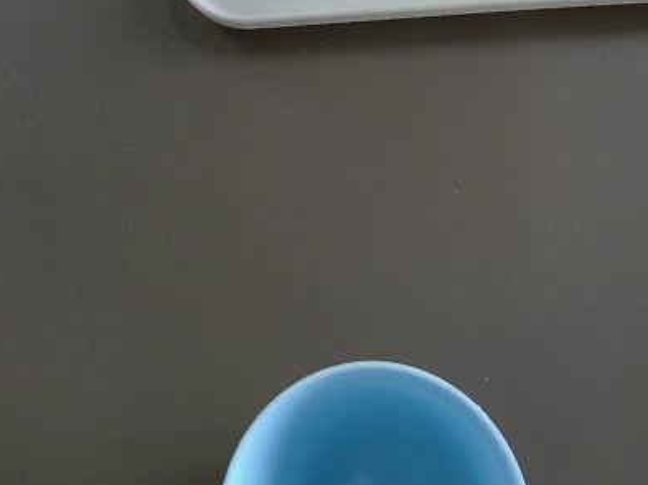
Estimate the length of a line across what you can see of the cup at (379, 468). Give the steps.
Actual size ≈ 7.3 cm
Edges: (228, 468), (520, 468)
Size in pixels = 520 − 228 = 292 px
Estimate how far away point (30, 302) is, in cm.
30.2
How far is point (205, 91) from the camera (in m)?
0.323
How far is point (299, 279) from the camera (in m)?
0.292
